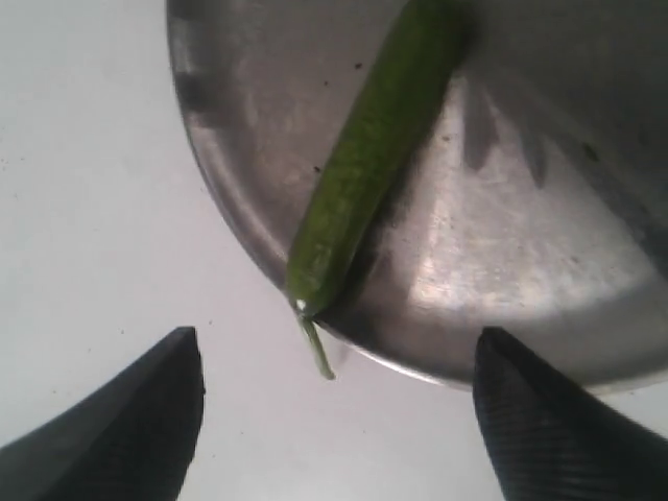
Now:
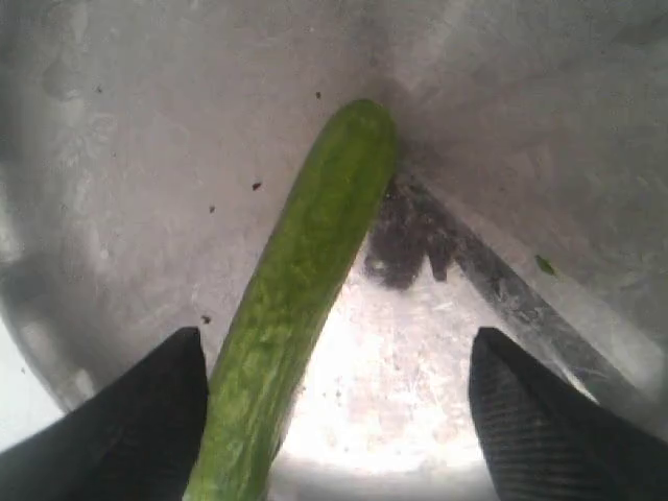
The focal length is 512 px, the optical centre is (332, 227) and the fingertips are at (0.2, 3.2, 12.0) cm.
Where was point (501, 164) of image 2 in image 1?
[559, 50]
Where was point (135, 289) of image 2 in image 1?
[270, 140]
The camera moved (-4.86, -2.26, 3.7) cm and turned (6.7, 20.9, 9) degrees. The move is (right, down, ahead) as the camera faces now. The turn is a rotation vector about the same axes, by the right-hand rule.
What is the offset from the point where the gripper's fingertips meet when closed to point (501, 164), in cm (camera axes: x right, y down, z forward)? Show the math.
Same point in image 1: (559, 50)
Lens distortion: small
Corrected for the turn = (559, 50) rotated by (-6.7, -20.9, -9) degrees = (334, 110)
Parallax in x = 334 - 501 = -167 px
Pixels from centre = 334 - 332 = 2 px
Depth = (focal length * move right - pixels from centre * move ahead) / parallax = (512 * (-4.86) - 2 * 3.7) / (-167) = (-2488.32 - 7.4) / (-167) = -2495.72 / (-167) = 14.9 cm
Right of the camera = (x - centre x) * depth / focal length = (501 - 332) * 14.9 / 512 = 4.9 cm
Down from the camera = (y - centre y) * depth / focal length = (164 - 227) * 14.9 / 512 = -1.8 cm
Offset = (right, down, depth) - fingertips = (4.9, -1.8, 14.9) - (0.2, 3.2, 12.0) = (4.7, -5.0, 2.9) cm
Is that point where the fingertips would close? no
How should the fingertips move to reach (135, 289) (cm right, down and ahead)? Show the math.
Same point in image 1: (270, 140)
Lens distortion: small
Corrected for the turn = (270, 140) rotated by (-6.7, -20.9, -9) degrees = (55, 222)
Parallax in x = 55 - 135 = -80 px
Pixels from centre = 55 - 332 = -277 px
Depth = (focal length * move right - pixels from centre * move ahead) / parallax = (512 * (-4.86) - (-277) * 3.7) / (-80) = (-2488.32 - (-1024.9)) / (-80) = -1463.42 / (-80) = 18.3 cm
Right of the camera = (x - centre x) * depth / focal length = (135 - 332) * 18.3 / 512 = -7.0 cm
Down from the camera = (y - centre y) * depth / focal length = (289 - 227) * 18.3 / 512 = 2.2 cm
Offset = (right, down, depth) - fingertips = (-7.0, 2.2, 18.3) - (0.2, 3.2, 12.0) = (-7.2, -1.0, 6.3) cm
Is that point where the fingertips would close? no
